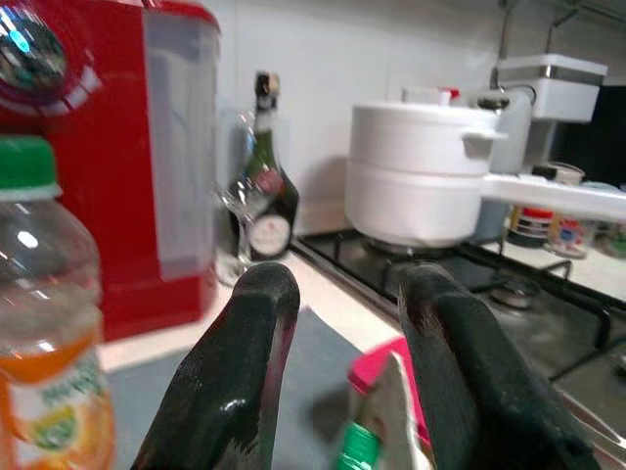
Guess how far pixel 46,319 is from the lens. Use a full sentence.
Measured from the camera, pixel 46,319 is 17.6 cm away.
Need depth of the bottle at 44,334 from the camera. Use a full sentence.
In camera coordinates, the bottle at 44,334 has a depth of 17.6 cm.
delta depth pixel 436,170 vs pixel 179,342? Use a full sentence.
The depth of pixel 436,170 minus the depth of pixel 179,342 comes out to 9.8 cm.
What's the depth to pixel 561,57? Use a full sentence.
The scene depth at pixel 561,57 is 77.9 cm.
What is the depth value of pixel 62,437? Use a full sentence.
Pixel 62,437 is at a depth of 19.4 cm.
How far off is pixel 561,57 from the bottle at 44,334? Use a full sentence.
As the crow flies, the bottle at 44,334 to pixel 561,57 is 94.5 cm.
